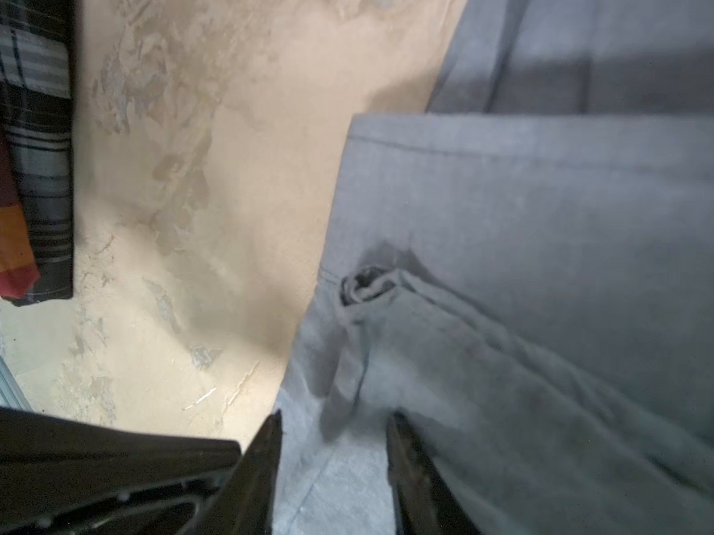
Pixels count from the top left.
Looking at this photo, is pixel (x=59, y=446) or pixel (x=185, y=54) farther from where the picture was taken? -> pixel (x=185, y=54)
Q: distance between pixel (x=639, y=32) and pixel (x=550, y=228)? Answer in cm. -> 4.0
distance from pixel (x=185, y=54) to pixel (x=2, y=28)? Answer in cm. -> 12.0
